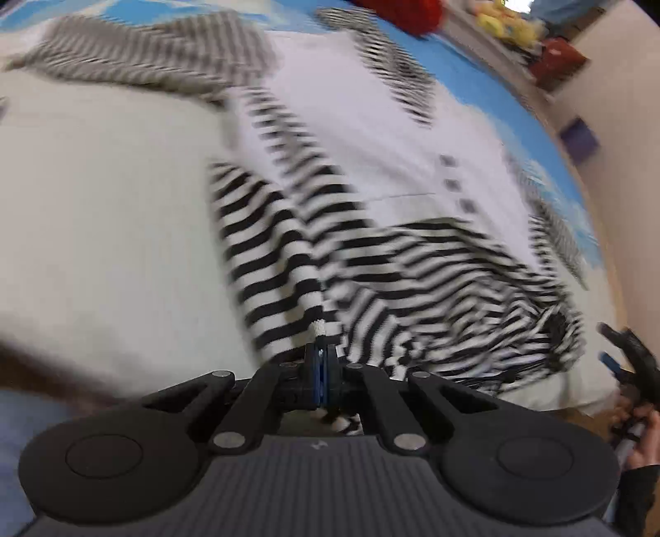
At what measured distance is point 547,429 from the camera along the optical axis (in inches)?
2.05

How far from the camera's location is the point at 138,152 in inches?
7.89

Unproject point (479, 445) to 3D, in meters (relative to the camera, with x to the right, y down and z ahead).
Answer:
(0.034, 0.037, 0.053)

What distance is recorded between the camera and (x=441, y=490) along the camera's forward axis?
0.141 feet

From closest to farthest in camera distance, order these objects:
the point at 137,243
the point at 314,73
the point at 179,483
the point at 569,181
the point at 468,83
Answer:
the point at 179,483
the point at 137,243
the point at 314,73
the point at 468,83
the point at 569,181

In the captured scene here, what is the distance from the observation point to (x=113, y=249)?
17.0cm

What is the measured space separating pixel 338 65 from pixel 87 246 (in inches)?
15.81

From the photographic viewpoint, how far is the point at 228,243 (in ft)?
0.679

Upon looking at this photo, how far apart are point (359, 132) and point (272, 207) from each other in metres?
0.171

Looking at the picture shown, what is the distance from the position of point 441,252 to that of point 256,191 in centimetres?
18.5

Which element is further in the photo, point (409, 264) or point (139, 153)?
point (409, 264)

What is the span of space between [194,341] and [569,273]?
0.700 meters

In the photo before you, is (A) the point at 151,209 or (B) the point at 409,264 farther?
(B) the point at 409,264

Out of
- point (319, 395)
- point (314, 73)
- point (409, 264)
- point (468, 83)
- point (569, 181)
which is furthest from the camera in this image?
point (569, 181)

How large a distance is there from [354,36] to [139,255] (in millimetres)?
555

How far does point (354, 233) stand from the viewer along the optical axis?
0.805 ft

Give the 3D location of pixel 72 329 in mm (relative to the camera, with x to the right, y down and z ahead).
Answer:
(-154, 33, 140)

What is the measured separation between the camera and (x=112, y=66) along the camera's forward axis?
0.213 metres

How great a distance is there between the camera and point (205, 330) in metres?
0.182

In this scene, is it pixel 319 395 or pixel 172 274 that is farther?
pixel 172 274

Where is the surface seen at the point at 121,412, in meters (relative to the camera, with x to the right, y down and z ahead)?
(-0.050, 0.034, 0.060)

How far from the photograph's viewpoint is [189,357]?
0.564 feet

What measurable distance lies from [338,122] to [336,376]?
291mm
